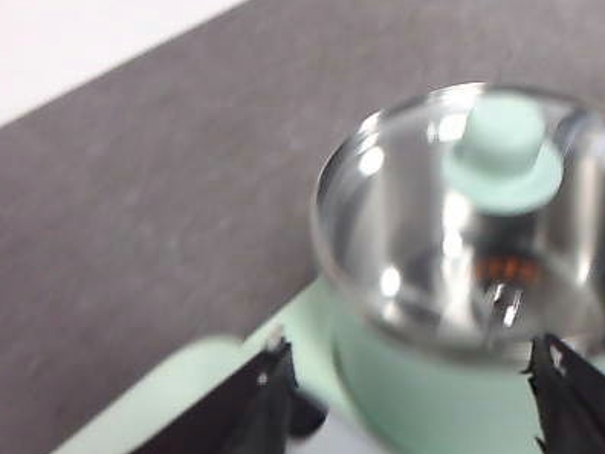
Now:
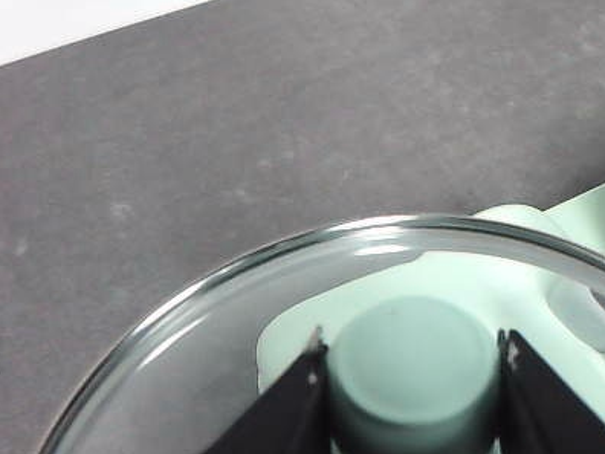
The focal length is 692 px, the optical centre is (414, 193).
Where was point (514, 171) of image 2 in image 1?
[236, 296]
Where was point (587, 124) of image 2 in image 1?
[306, 222]
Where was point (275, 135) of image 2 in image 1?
out of view
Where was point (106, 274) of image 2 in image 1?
out of view
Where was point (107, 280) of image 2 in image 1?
out of view
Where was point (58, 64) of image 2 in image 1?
out of view
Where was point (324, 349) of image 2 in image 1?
on the gripper
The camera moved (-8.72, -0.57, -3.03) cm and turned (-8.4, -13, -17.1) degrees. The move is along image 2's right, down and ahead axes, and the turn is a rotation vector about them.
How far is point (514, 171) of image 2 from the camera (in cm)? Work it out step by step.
Same point in image 1: (236, 296)
Lens distortion: small
Corrected for the turn = (236, 296) rotated by (8.4, 13, 17.1) degrees = (389, 161)
Shift in x = 389 - 514 = -125 px
Pixels from centre = 389 - 414 = -25 px
Depth = (focal length * move right - pixels from centre * move ahead) / shift = (692 * (-8.72) - (-25) * (-3.03)) / (-125) = (-6034.24 - 75.75) / (-125) = -6109.99 / (-125) = 48.9 cm
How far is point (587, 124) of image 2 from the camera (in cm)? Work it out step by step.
Same point in image 1: (306, 222)
Lens distortion: small
Corrected for the turn = (306, 222) rotated by (8.4, 13, 17.1) degrees = (473, 112)
Shift in x = 473 - 587 = -114 px
Pixels from centre = 473 - 414 = 59 px
Depth = (focal length * move right - pixels from centre * move ahead) / shift = (692 * (-8.72) - 59 * (-3.03)) / (-114) = (-6034.24 - (-178.77)) / (-114) = -5855.47 / (-114) = 51.4 cm
